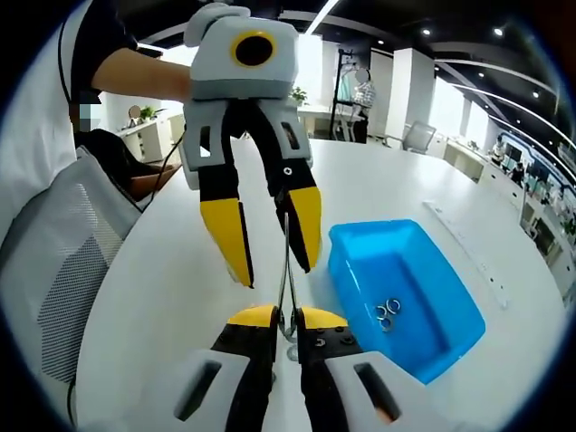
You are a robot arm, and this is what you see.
**Question:** how far away is the surface at (408, 128) from the camera in this shot
Reply in plain English.
**Answer:** Its depth is about 298.3 centimetres.

**Question:** What depth does the camera see the surface at (382, 225) at? Reply in plain English.
**Answer:** Roughly 19.6 centimetres.

**Question:** Less than 16 centimetres between the lens and the surface at (292, 121)?
**Answer:** Yes.

**Question:** Looking at this photo, would you say the surface at (404, 107) is nearer to the camera than the surface at (295, 122)?
**Answer:** No.

**Question:** Which object, the surface at (346, 231) or the surface at (379, 95), has more distance to the camera? Reply in plain English.
**Answer:** Looks like the surface at (379, 95).

**Question:** how far is the surface at (295, 122) from the surface at (408, 128) in real life
Reply in plain English.
**Answer:** roughly 410.7 centimetres

